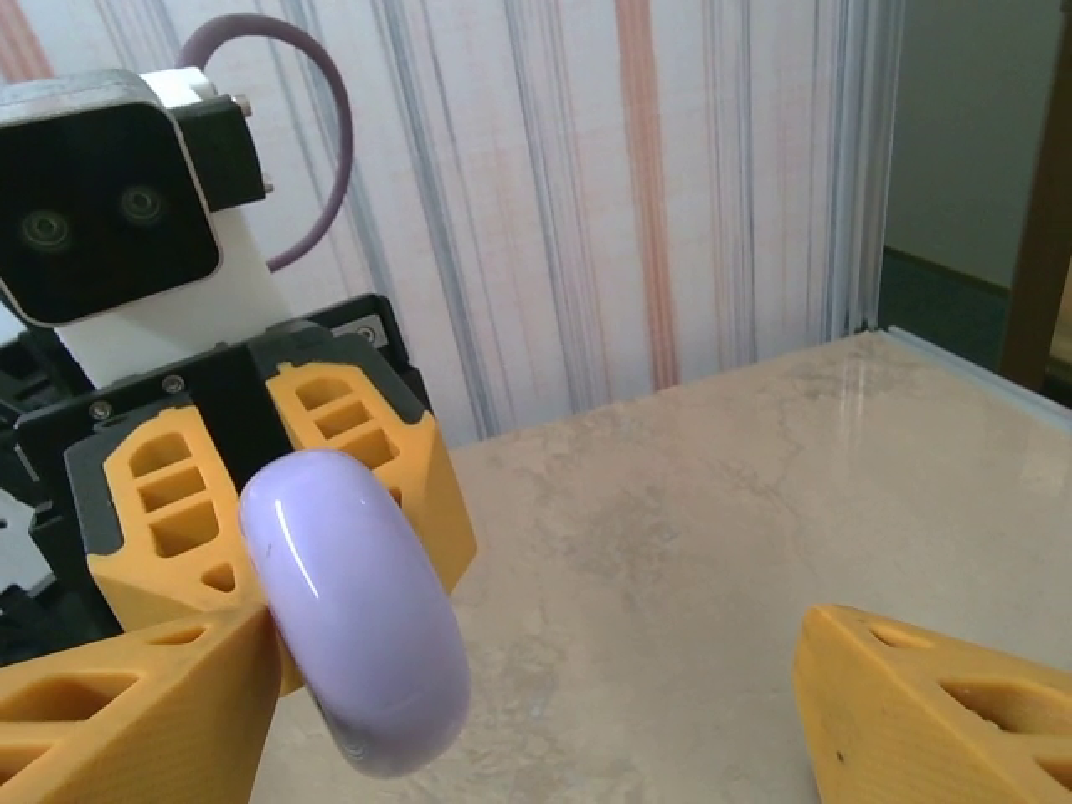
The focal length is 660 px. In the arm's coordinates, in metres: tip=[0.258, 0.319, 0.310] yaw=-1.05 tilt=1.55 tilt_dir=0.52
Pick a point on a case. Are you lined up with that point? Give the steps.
Case: pixel (355, 633)
Going straight down, the gripper lands: below the image
Error right in the image ~ -0.021 m
Error up in the image ~ -0.009 m (as if seen from straight overhead; perspective puts the point's pixel above the landing spot)
Image right, in the arm's axes = (cos(yaw), sin(yaw)) = (cos(-1.05), sin(-1.05)) = (0.498, -0.867)
Image up, in the arm's axes = (-sin(yaw), cos(yaw)) = (0.867, 0.498)
Move = error right * image right + error up * image up = -0.021 * (0.498, -0.867) + (-0.009) * (0.867, 0.498) = (-0.018, 0.014) m
Target = tip + move = (0.258, 0.319) + (-0.018, 0.014) = (0.240, 0.333) m
Length of the move = sqrt((-0.018)**2 + 0.014**2) = 0.023 m
Lined up (within 0.02 m)? 0.023 >= 0.02, so no
